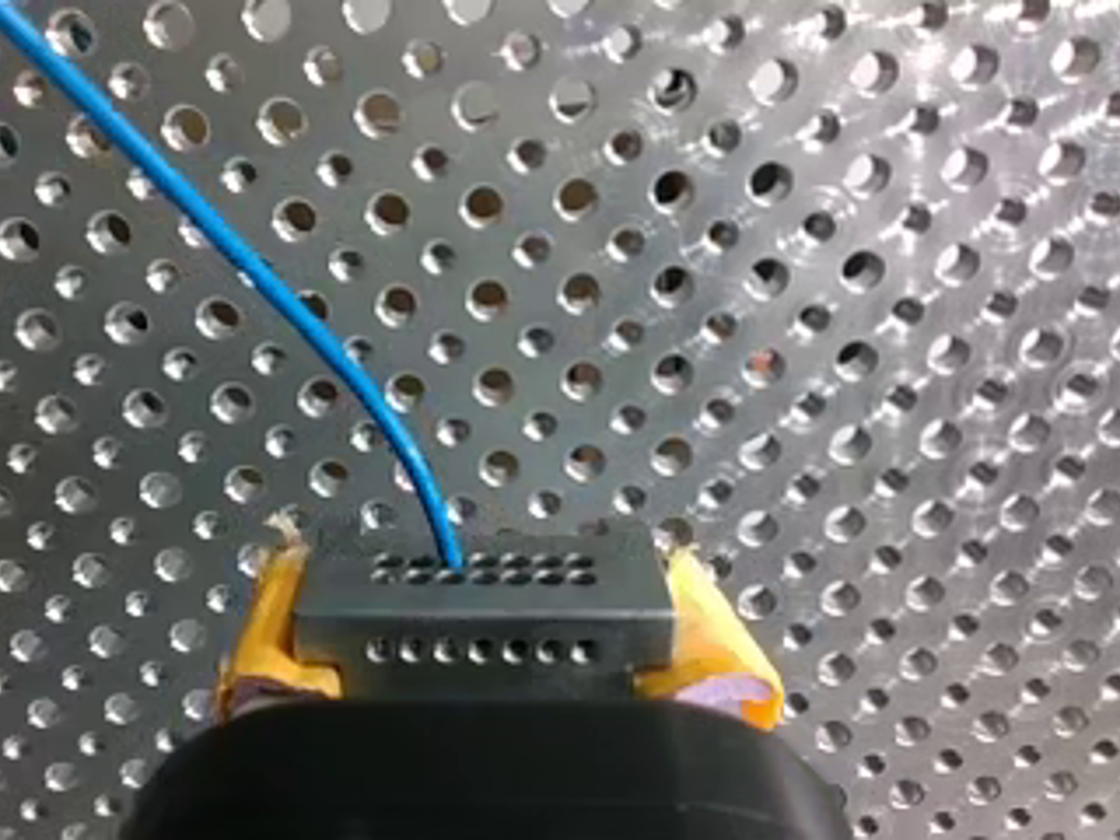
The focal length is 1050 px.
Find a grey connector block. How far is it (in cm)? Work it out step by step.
Location: (530, 624)
Endpoints: (294, 619), (668, 605)
Size in the image = sqrt((668 - 294)^2 + (619 - 605)^2) = 374 px
Actual size ≈ 4.0 cm
Depth = focal length * actual size / size in the image = 1050 * 4.0 / 374 = 11.2 cm
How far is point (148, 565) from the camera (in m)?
0.255
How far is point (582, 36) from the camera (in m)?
0.210
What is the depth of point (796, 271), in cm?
22.7
